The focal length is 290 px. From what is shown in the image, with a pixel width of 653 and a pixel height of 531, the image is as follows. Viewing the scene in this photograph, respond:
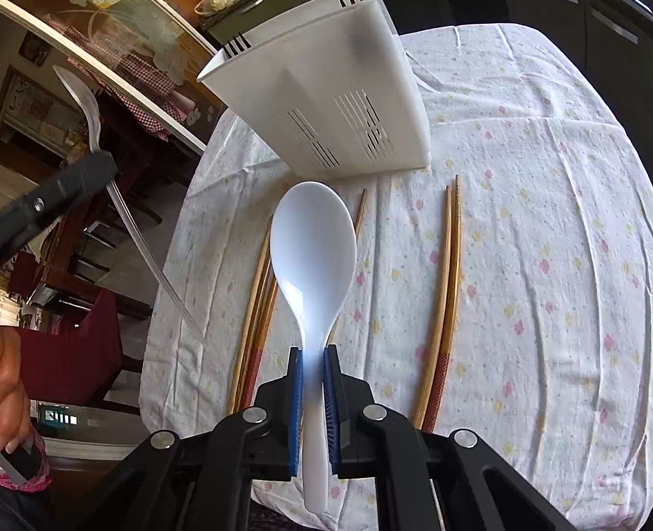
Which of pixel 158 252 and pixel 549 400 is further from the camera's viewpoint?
pixel 158 252

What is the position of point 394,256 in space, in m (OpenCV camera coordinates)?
(0.053, -0.008, 0.228)

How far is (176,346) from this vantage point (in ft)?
1.01

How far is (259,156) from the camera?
372mm

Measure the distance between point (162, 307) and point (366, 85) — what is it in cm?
35.4

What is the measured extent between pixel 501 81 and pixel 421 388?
1.073 ft

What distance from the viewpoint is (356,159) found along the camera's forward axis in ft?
0.83

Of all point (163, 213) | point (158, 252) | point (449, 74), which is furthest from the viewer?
point (163, 213)

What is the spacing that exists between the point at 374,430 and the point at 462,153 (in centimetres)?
24.3

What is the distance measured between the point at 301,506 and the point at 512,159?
33.9 centimetres

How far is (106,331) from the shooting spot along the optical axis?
1.05 meters

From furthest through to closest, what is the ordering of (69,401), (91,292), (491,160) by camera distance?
(91,292) → (69,401) → (491,160)

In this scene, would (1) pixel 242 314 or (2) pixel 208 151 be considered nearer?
(1) pixel 242 314

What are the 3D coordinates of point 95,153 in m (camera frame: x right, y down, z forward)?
(-0.102, -0.053, 0.095)

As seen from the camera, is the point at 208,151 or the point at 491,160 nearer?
the point at 491,160

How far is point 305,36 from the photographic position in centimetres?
13.8

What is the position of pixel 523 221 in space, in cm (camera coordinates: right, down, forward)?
(15.1, -3.6, 18.8)

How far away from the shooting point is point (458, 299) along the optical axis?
0.634 feet

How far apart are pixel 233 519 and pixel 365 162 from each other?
264 millimetres

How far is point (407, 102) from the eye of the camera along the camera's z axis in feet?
0.59

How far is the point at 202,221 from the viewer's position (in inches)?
14.93

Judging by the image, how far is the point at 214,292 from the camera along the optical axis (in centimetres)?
30.9

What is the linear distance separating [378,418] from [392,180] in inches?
8.84
